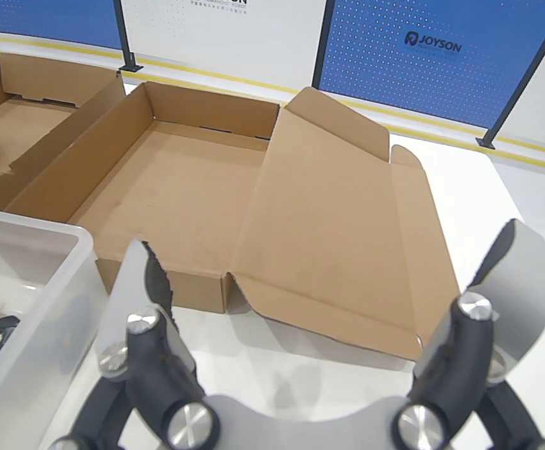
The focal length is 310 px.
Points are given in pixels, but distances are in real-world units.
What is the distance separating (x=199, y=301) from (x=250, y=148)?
0.283m

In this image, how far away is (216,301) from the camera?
0.290m

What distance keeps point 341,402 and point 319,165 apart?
10.96 inches

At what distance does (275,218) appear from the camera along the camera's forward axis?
318mm

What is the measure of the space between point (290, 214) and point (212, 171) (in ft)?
0.568

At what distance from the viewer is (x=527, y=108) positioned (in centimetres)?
202.5

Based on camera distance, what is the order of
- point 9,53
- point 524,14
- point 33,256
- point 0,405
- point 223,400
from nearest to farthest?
1. point 223,400
2. point 0,405
3. point 33,256
4. point 9,53
5. point 524,14

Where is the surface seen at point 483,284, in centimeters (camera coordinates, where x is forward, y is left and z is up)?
(7.8, -6.0, -1.7)

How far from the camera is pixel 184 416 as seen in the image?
60 millimetres

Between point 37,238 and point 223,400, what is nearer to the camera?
point 223,400

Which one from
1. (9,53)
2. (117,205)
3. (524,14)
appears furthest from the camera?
(524,14)

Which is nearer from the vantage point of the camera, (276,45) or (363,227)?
(363,227)

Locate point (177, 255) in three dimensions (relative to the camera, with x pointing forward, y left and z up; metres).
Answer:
(0.349, 0.103, -0.034)

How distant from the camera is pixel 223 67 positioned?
2.441 m

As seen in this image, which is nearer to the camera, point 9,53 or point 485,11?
point 9,53

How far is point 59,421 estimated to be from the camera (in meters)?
0.241

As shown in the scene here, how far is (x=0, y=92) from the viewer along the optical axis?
52.0cm

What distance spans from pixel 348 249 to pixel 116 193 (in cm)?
29.8

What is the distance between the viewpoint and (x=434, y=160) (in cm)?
53.0

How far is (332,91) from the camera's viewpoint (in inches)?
92.75

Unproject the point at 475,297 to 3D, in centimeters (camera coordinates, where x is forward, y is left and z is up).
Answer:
(7.5, -5.5, -2.0)

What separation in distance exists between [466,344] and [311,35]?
247.4 cm

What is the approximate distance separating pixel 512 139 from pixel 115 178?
2.895m
